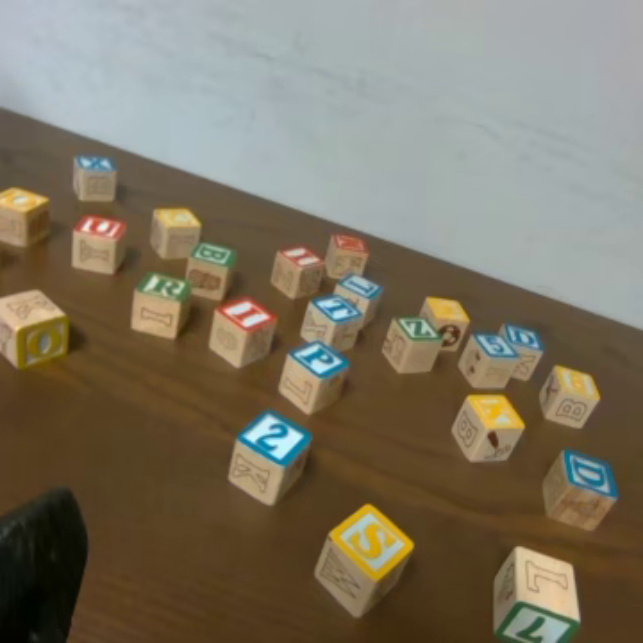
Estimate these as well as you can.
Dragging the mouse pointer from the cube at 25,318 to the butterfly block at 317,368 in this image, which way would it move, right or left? right
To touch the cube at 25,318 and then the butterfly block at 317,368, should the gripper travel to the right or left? right
